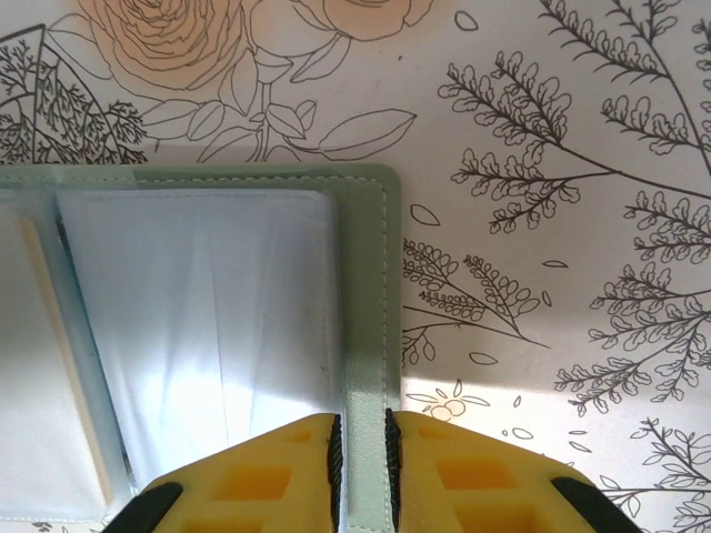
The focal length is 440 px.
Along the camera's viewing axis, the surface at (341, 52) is 3 in out.
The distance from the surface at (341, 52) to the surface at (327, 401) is 3 in.
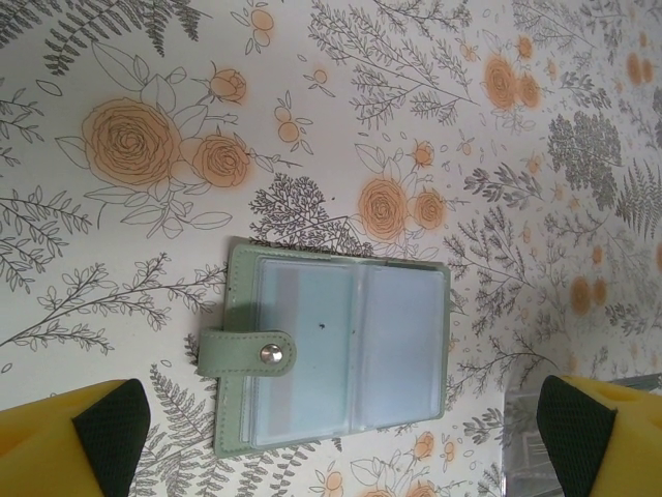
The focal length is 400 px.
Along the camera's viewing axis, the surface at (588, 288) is 16 in out.
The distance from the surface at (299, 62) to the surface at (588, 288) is 14 in.
